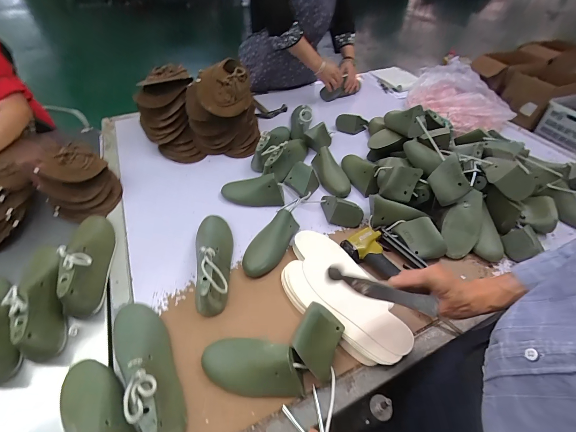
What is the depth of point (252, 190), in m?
0.722
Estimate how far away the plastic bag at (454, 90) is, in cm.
107.1
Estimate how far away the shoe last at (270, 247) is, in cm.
63.6
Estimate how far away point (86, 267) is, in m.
0.557
